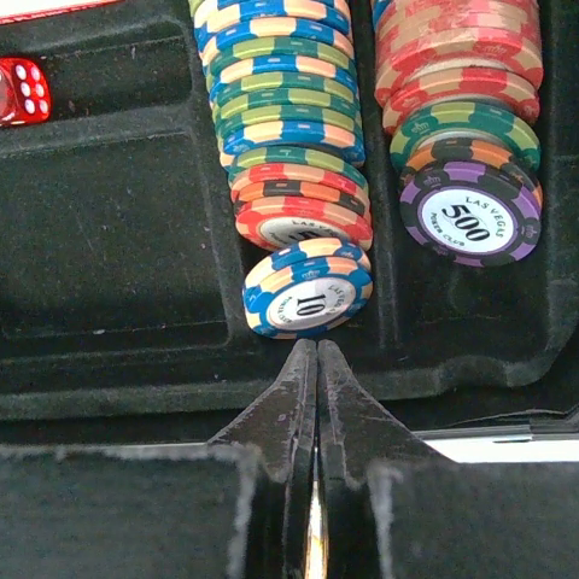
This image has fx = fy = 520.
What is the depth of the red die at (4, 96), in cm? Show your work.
Physical size ~ 1.8 cm
Endpoints: (2, 57), (7, 124)
Apparent size = sqrt((7 - 2)**2 + (124 - 57)**2) = 67 px
Distance = focal length * physical size / apparent size = 520 * 1.8 / 67 = 14.0 cm
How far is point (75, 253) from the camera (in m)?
0.180
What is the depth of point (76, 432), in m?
0.161
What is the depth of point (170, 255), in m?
0.177
